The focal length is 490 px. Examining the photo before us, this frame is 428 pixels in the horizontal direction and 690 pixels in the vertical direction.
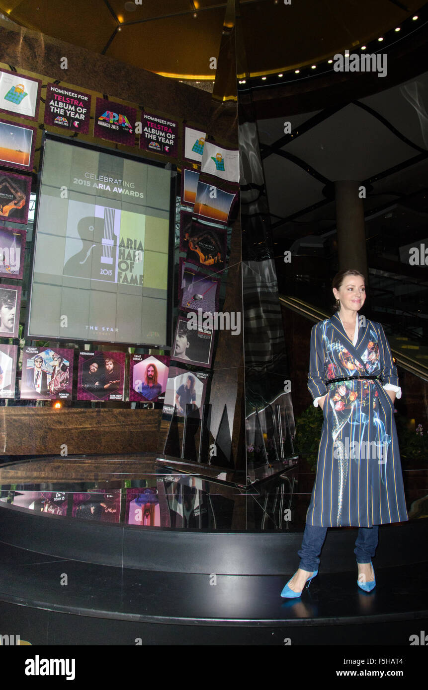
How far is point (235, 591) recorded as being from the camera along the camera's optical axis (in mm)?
2217

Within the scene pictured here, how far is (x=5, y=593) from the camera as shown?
2174 mm

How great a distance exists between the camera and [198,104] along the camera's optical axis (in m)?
6.92

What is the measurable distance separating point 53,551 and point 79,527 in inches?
8.6

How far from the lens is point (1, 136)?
17.7 feet

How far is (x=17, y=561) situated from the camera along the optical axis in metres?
2.54

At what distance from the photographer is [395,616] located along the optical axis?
1988 millimetres

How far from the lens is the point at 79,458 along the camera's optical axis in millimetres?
5348

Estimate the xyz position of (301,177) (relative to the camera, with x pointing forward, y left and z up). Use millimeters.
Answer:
(12055, -2152, 4104)

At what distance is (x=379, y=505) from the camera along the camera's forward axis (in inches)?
87.0

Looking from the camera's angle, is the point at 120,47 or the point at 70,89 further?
the point at 120,47

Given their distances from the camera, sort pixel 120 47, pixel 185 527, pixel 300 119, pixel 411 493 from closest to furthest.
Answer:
pixel 185 527 → pixel 411 493 → pixel 120 47 → pixel 300 119

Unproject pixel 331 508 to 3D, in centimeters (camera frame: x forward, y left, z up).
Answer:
(219, -52, -73)

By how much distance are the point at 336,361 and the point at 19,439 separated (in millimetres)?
4105

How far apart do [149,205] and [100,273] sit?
115 centimetres

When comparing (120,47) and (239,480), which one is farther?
(120,47)

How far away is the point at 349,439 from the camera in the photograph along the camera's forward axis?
88.0 inches

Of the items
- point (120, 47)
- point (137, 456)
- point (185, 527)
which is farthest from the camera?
point (120, 47)

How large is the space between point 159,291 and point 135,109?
7.83ft

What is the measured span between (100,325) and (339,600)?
14.3 ft

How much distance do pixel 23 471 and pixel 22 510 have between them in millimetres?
1789

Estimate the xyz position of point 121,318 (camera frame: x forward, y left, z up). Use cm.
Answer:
(595, 112, 32)
